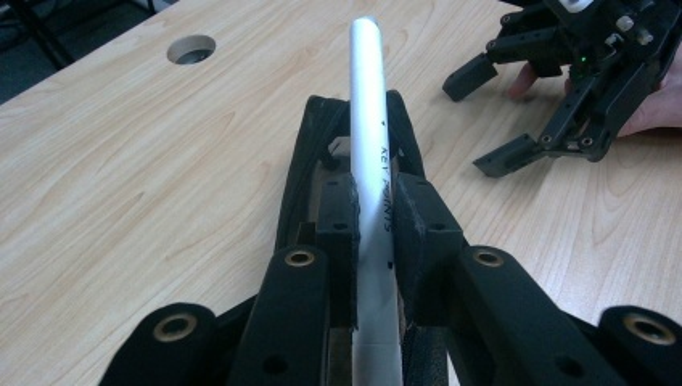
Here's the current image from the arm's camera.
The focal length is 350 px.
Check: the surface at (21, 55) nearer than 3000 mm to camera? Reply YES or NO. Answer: YES
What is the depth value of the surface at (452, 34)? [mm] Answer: around 351 mm
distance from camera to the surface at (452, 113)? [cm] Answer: around 29.1 cm
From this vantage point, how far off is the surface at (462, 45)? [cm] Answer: around 34.0 cm
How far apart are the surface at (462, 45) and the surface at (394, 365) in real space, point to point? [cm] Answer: around 33.1 cm
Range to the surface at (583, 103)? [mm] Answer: around 212 mm
